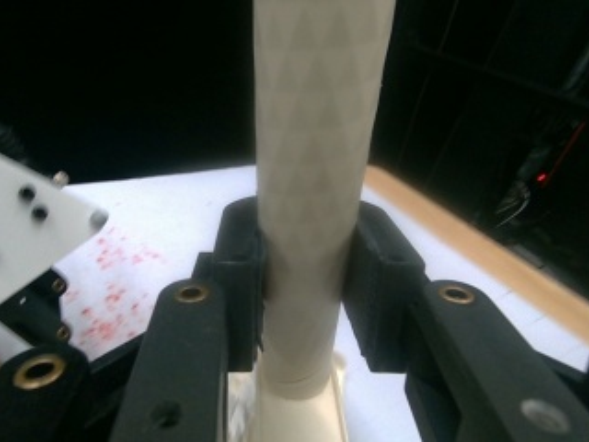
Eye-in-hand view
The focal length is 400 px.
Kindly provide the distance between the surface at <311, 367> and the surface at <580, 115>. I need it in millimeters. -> 1067 millimeters.
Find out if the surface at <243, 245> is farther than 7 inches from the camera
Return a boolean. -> False
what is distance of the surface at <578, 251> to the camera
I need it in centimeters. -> 165.5 centimeters.
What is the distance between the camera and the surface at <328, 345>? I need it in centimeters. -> 11.7 centimeters.
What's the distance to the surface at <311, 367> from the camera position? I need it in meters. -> 0.118 meters.
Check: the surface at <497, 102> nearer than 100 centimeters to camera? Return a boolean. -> False
